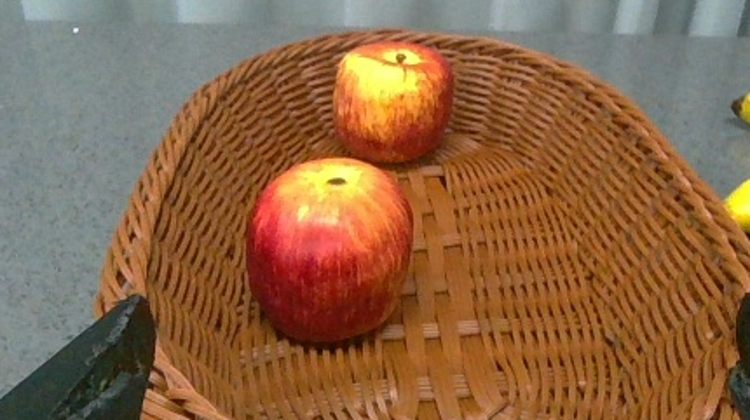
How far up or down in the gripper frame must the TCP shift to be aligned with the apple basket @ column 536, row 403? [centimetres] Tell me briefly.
Nudge it 14.0 cm down.
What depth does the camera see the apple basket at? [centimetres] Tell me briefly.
26.1 cm or so.
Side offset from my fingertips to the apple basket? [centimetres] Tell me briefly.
Should be 5.3 cm to the right.
